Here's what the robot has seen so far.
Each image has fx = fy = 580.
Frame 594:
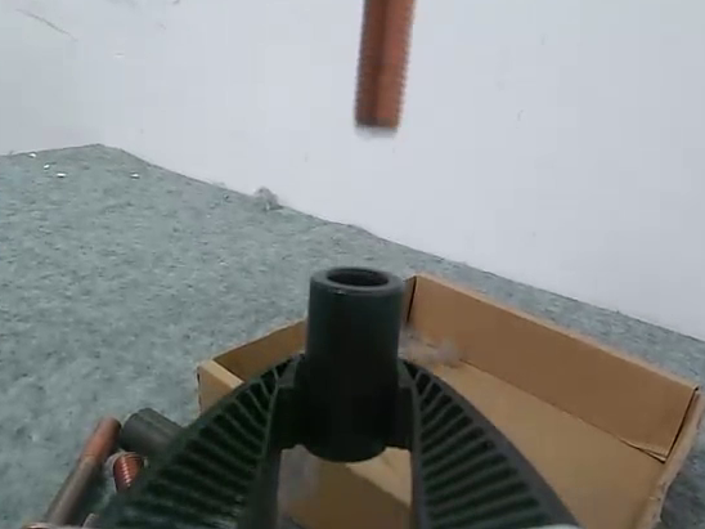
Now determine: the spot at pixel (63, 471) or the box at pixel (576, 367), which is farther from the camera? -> the box at pixel (576, 367)
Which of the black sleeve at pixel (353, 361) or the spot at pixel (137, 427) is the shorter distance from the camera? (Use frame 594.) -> the black sleeve at pixel (353, 361)
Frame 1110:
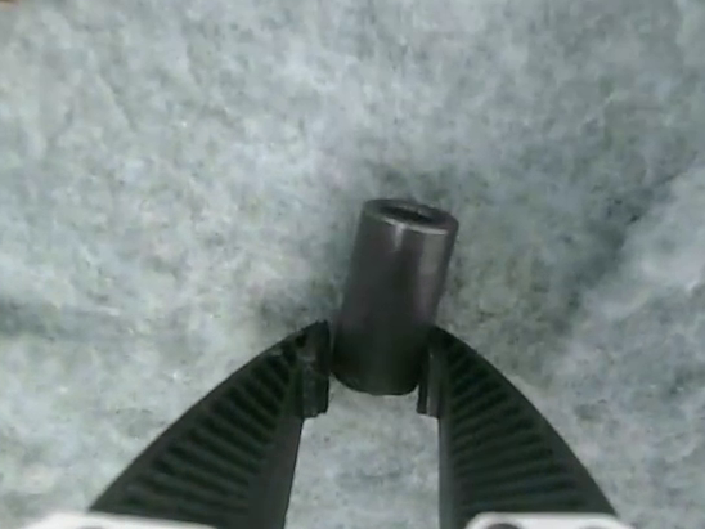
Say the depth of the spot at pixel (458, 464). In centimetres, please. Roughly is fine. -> approximately 9 cm
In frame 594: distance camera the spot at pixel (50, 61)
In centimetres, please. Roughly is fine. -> approximately 73 cm
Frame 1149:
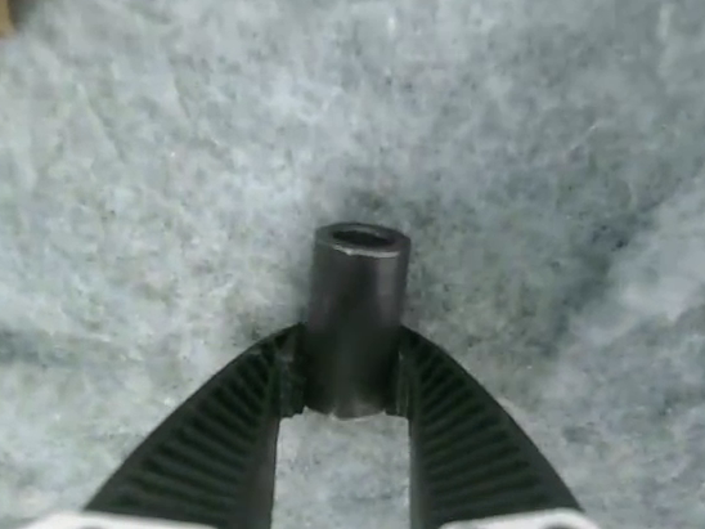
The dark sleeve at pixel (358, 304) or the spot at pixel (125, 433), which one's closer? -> the dark sleeve at pixel (358, 304)
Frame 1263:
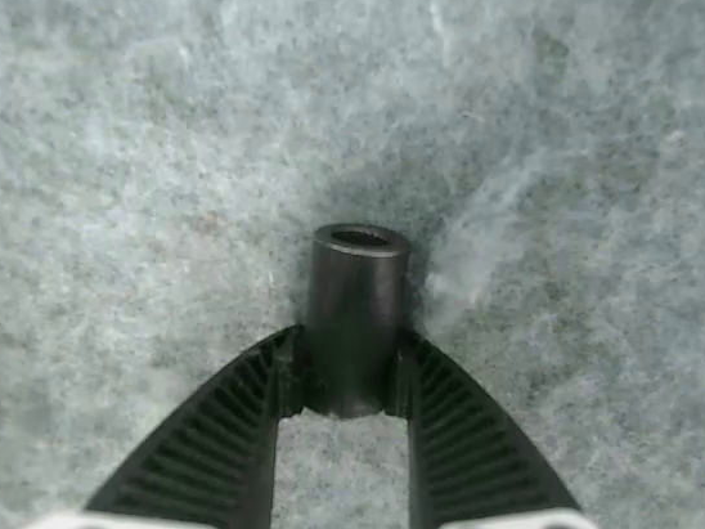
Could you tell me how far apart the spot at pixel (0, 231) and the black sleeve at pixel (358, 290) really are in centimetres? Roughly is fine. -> approximately 7 cm
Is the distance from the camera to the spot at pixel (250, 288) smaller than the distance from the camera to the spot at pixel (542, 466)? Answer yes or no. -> no
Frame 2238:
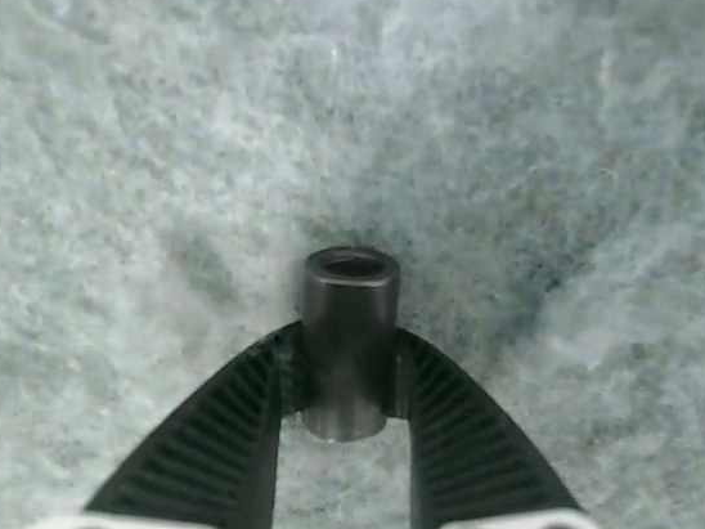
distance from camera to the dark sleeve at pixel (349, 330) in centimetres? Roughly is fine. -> approximately 10 cm
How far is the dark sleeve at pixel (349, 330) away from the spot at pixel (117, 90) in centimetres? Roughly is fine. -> approximately 6 cm
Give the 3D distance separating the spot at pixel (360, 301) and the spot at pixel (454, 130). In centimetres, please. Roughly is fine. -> approximately 4 cm
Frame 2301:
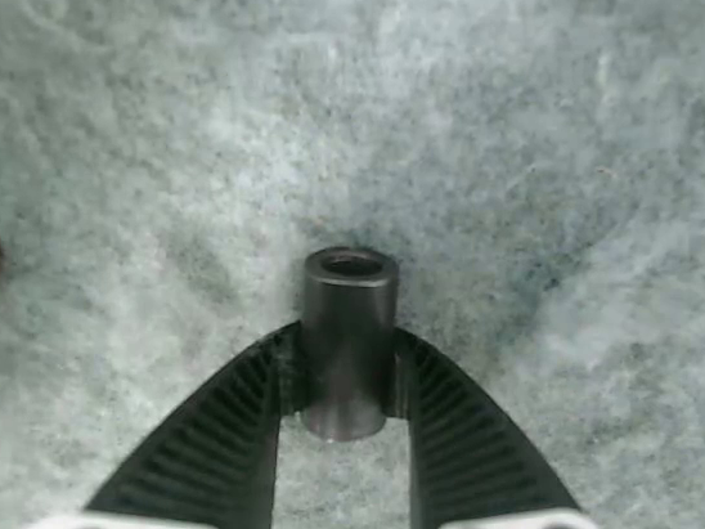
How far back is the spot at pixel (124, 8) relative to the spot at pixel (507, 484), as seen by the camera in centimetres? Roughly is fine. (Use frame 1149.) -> approximately 2 cm
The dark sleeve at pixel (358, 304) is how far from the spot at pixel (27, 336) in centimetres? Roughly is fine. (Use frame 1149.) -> approximately 7 cm
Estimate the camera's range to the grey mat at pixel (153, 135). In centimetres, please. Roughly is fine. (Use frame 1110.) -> approximately 11 cm
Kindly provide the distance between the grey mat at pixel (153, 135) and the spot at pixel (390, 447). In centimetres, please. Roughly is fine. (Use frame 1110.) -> approximately 8 cm
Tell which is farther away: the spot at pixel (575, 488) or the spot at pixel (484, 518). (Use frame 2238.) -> the spot at pixel (575, 488)
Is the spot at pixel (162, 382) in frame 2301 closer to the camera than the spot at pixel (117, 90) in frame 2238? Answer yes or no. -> no
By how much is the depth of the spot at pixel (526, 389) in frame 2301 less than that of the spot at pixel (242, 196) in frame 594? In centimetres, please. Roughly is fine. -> 49 cm
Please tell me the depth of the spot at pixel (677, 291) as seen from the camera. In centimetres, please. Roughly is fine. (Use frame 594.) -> approximately 42 cm
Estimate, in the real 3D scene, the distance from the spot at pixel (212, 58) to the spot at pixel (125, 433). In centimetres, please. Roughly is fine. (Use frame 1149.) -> approximately 8 cm
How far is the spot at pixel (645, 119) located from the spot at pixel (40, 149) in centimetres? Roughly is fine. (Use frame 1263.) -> approximately 12 cm
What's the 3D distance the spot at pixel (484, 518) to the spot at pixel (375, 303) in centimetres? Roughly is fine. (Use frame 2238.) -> approximately 4 cm
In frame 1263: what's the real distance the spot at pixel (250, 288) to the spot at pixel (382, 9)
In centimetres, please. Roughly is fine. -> approximately 6 cm
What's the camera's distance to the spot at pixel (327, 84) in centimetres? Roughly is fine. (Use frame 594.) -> approximately 54 cm
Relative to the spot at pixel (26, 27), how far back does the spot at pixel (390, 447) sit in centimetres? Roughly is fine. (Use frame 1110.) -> approximately 2 cm
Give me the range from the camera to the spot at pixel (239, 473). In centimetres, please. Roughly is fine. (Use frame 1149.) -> approximately 9 cm
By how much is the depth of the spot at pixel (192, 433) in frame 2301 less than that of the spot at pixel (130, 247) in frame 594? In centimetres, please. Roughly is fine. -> 36 cm
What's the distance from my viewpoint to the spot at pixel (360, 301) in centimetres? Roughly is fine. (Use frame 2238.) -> approximately 10 cm
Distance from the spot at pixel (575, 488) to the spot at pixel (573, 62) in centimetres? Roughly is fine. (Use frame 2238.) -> approximately 9 cm
